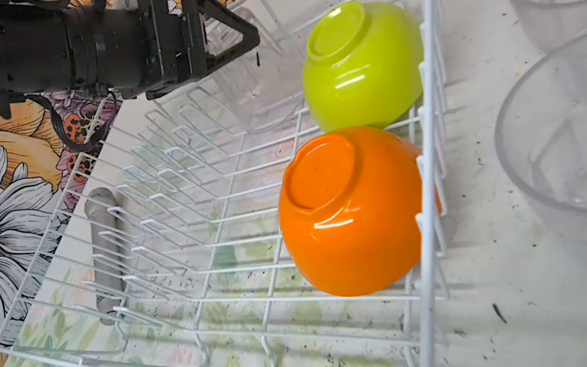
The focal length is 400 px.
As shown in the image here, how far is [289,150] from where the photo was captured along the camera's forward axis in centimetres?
41.6

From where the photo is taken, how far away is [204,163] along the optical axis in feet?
1.680

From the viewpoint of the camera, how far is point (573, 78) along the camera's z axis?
197 mm

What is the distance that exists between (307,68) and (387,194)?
0.455 ft

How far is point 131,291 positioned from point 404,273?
1.191 ft

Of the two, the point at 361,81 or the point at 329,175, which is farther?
the point at 361,81

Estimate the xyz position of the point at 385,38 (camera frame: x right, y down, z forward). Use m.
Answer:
(0.064, -0.097, 0.296)

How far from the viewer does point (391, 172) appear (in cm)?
24.4

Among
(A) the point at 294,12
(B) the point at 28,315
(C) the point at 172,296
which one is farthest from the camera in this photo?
(B) the point at 28,315

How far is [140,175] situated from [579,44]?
55.9cm

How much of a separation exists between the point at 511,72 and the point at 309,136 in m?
0.179

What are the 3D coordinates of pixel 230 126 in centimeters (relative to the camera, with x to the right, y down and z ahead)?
(-8.5, -6.8, 51.4)

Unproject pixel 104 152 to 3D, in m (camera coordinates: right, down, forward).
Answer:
(-0.389, -0.057, 0.778)

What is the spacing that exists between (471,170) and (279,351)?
190mm

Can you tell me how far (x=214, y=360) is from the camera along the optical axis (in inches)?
13.64

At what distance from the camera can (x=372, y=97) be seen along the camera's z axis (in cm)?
30.2

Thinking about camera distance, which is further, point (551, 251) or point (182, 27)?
point (182, 27)

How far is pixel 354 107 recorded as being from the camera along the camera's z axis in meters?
0.309

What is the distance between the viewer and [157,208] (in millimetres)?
536

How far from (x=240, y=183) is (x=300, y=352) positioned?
7.85 inches

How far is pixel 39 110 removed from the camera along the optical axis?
0.768 meters

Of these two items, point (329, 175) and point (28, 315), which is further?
point (28, 315)

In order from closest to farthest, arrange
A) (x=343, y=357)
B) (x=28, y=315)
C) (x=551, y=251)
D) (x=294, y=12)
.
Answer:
(x=551, y=251)
(x=343, y=357)
(x=294, y=12)
(x=28, y=315)
